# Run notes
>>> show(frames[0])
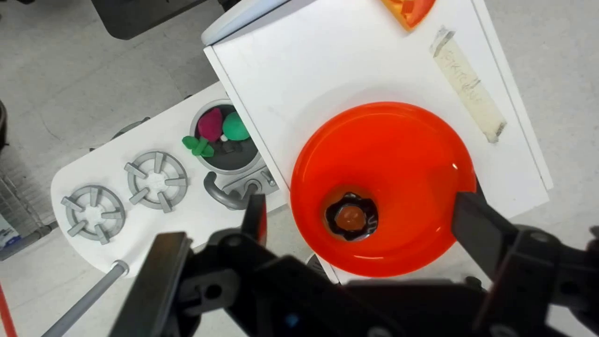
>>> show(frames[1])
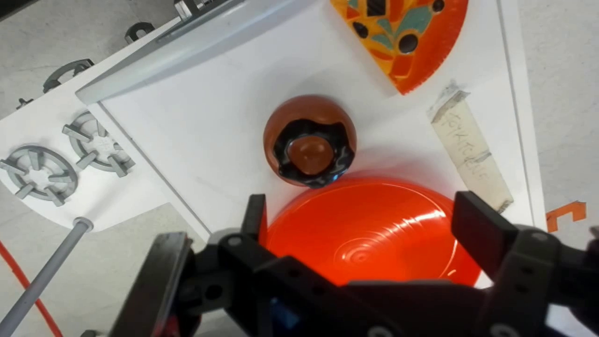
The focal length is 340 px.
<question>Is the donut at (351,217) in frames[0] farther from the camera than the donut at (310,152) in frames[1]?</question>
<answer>yes</answer>
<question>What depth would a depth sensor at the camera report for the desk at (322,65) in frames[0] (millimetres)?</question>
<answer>roughly 339 millimeters</answer>
